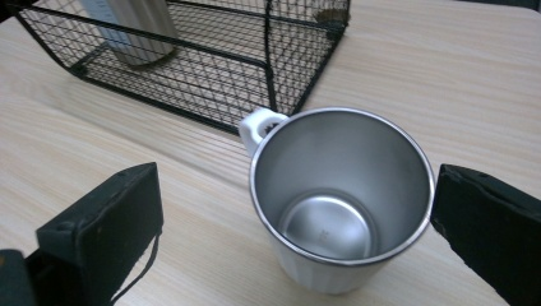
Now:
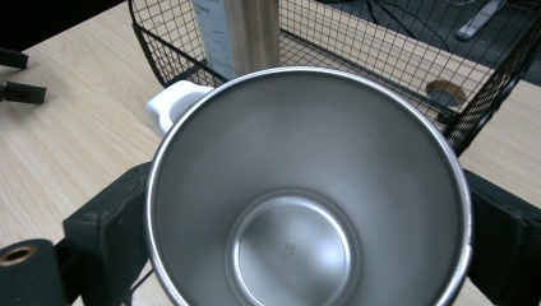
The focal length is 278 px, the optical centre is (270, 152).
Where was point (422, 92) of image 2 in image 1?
[313, 19]
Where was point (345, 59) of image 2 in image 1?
[238, 10]
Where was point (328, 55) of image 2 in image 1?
[221, 11]
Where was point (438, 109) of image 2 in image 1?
[326, 28]
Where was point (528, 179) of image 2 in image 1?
[407, 62]
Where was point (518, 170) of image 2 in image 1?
[398, 58]
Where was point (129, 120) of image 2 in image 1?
[35, 108]
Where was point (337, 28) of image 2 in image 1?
out of view
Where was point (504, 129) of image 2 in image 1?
[384, 31]
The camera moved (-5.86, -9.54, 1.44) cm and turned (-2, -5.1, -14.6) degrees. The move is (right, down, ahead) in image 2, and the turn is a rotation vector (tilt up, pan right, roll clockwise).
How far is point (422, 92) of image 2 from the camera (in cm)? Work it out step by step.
In image 1: (313, 19)
Lens distortion: small
With the camera's turn undone = (313, 19) rotated by (2, 5.1, 14.6) degrees = (374, 23)
Disparity in y = 23 - 92 = -69 px
Pixels from centre = 23 - 152 = -129 px
Depth = (focal length · move down - pixels from centre · move ahead) / disparity = (278 · (-9.54) - (-129) · 1.44) / (-69) = (-2652.12 - (-185.76)) / (-69) = -2466.36 / (-69) = 35.7 cm
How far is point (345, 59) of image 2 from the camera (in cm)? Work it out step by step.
In image 1: (238, 10)
Lens distortion: small
With the camera's turn undone = (238, 10) rotated by (2, 5.1, 14.6) degrees = (301, -3)
Disparity in y = -3 - 59 = -62 px
Pixels from centre = -3 - 152 = -155 px
Depth = (focal length · move down - pixels from centre · move ahead) / disparity = (278 · (-9.54) - (-155) · 1.44) / (-62) = (-2652.12 - (-223.2)) / (-62) = -2428.92 / (-62) = 39.2 cm
